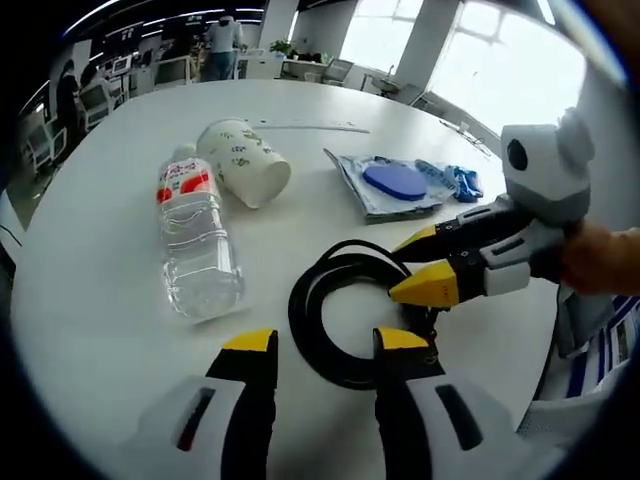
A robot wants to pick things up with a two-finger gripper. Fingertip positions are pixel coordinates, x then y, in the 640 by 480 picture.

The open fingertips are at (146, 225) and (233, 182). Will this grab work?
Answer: No

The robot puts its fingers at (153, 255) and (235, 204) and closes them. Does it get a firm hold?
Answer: Yes

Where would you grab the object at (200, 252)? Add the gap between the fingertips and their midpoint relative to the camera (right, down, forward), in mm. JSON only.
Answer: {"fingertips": [[154, 195], [236, 210]], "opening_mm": 87, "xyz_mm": [-112, -30, 147]}

